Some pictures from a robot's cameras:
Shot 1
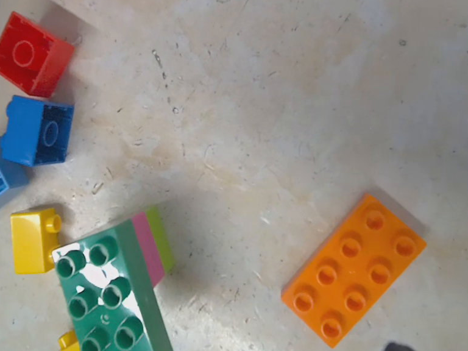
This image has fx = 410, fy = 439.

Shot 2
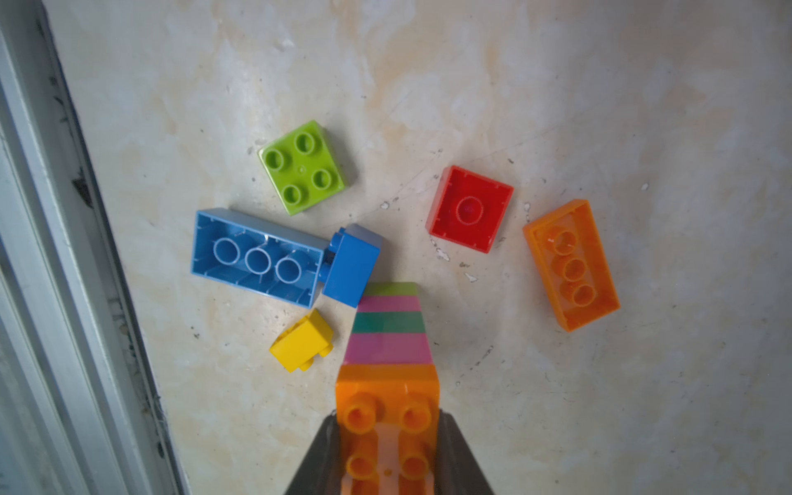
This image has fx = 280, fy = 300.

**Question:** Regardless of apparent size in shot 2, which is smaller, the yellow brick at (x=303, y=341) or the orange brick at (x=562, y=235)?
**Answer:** The yellow brick.

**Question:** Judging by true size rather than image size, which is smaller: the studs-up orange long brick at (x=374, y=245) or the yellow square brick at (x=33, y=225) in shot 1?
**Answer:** The yellow square brick.

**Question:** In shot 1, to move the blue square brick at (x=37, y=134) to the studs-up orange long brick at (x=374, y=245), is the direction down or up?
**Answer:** Down.

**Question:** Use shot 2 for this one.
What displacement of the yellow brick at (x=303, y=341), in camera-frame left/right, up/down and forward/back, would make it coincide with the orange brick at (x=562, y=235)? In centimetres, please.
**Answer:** Right by 14.7cm; up by 5.7cm; back by 0.9cm.

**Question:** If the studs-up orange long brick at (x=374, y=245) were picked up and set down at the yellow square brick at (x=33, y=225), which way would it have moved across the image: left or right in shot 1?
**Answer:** Left.

